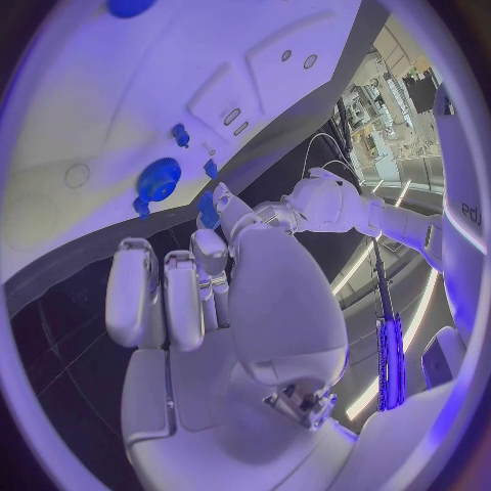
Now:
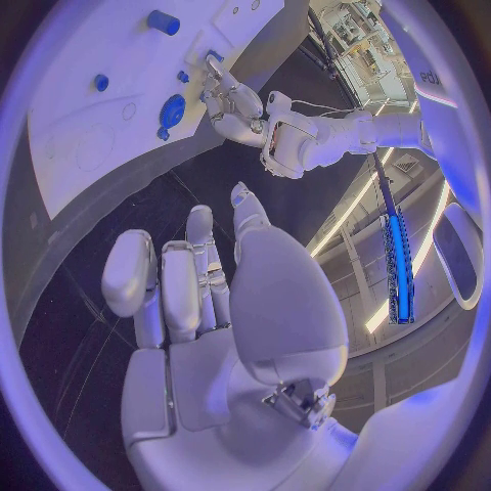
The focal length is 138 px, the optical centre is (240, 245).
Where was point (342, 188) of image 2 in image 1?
[333, 272]
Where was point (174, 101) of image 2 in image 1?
[162, 168]
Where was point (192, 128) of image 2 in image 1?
[188, 197]
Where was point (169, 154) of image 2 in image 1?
[152, 222]
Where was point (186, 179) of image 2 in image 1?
[176, 231]
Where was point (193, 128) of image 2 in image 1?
[189, 197]
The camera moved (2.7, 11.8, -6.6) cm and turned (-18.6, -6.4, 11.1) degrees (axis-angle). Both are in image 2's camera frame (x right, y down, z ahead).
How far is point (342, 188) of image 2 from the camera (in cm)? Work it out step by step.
In image 1: (333, 272)
Lens distortion: too large to triangulate
Depth by eye ≈ 116.1 cm
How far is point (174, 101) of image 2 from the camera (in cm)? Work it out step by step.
In image 1: (162, 168)
Lens distortion: too large to triangulate
Depth by eye ≈ 18.2 cm
